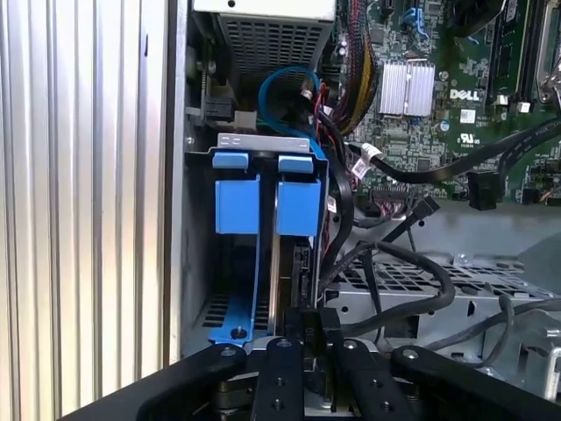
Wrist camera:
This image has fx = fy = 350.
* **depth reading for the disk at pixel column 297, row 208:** 170 millimetres
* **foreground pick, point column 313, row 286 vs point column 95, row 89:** point column 313, row 286
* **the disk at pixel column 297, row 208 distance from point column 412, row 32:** 220 millimetres
